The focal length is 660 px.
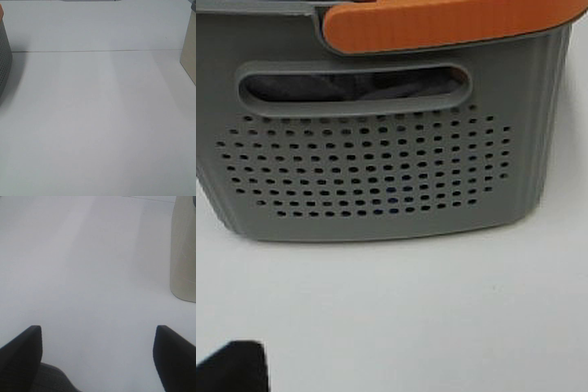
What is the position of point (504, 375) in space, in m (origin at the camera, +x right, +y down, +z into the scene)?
(0.066, 0.107, 0.385)

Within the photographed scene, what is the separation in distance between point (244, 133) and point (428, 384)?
17.8 cm

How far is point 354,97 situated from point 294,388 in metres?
0.17

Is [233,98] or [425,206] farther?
[425,206]

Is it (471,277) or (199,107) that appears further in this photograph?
(471,277)

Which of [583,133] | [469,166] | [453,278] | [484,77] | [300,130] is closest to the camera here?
[484,77]

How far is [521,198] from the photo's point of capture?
44.2 centimetres

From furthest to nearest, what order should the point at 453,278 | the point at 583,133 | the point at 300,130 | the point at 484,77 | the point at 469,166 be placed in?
the point at 583,133
the point at 453,278
the point at 469,166
the point at 300,130
the point at 484,77

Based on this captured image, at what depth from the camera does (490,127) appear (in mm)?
383

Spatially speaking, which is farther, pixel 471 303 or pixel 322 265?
pixel 322 265

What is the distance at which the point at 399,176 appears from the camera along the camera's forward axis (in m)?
0.41

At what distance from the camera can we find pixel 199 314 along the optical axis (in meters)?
0.44

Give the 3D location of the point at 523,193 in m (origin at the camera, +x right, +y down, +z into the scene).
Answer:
(0.088, -0.002, 0.438)

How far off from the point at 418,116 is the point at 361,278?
0.13 meters

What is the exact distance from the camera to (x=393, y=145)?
388 mm

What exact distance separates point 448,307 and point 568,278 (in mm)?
83

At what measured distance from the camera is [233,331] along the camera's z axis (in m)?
0.43

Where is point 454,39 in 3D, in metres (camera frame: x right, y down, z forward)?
(0.030, -0.076, 0.320)

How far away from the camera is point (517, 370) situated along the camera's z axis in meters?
0.39

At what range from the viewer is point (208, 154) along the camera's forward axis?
40.5 cm

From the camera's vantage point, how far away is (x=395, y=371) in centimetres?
39.5

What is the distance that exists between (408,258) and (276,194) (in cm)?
9.6

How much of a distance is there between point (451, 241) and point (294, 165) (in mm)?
124
